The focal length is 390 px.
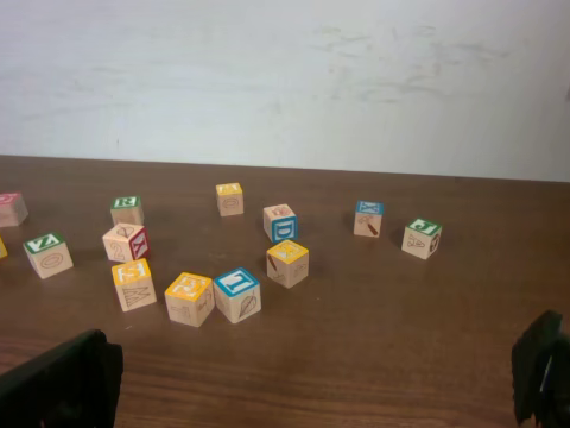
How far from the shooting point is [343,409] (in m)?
0.266

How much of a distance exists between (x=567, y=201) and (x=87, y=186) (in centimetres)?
71.2

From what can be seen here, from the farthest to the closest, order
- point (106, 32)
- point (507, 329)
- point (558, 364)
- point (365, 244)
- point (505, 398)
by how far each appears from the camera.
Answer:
point (106, 32) > point (365, 244) > point (507, 329) > point (505, 398) > point (558, 364)

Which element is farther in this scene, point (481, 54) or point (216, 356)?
point (481, 54)

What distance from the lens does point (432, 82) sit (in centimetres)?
55.9

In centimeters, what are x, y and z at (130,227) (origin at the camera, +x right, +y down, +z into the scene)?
(-16.6, 1.5, 42.1)

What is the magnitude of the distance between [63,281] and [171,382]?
0.182 m

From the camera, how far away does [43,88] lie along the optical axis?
627mm

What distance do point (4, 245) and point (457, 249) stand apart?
506 millimetres

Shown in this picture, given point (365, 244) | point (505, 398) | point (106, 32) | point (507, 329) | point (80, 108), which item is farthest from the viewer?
point (80, 108)

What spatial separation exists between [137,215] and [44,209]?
0.152 metres

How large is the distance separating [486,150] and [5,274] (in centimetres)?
65.7

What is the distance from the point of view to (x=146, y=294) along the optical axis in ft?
1.172

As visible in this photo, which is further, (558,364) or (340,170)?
(340,170)

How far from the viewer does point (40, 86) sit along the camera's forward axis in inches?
24.60

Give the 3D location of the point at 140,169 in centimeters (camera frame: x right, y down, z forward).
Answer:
(-23.6, -7.3, 64.1)

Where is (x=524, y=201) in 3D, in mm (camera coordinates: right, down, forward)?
(349, -18, 545)

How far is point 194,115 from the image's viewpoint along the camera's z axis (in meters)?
0.623

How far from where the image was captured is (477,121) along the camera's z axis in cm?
57.8

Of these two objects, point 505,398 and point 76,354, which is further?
point 505,398

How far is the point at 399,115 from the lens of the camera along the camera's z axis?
0.588 meters

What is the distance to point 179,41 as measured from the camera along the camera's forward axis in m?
0.570

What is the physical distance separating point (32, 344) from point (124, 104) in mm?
418
